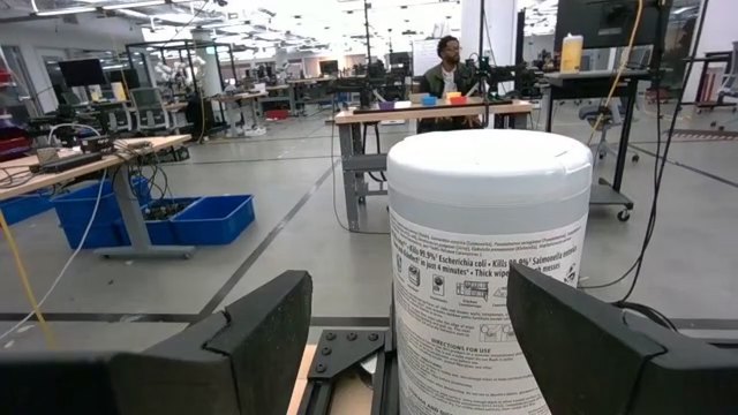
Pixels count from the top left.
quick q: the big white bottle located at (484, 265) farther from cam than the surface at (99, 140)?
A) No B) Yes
A) No
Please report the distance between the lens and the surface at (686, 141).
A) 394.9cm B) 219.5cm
A) 394.9cm
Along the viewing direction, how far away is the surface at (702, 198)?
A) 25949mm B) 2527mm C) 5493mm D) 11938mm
B) 2527mm
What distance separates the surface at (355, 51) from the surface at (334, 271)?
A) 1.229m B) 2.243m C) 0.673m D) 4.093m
D) 4.093m
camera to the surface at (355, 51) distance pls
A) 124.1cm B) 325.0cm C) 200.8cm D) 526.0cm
D) 526.0cm
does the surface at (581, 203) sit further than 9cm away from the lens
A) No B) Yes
B) Yes
